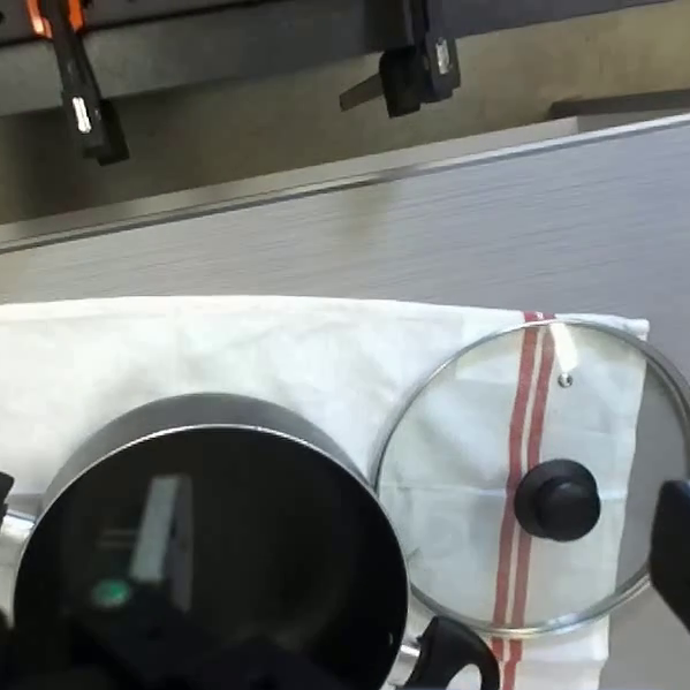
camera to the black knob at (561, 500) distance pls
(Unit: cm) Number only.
61.4
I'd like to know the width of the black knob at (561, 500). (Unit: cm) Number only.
6.2
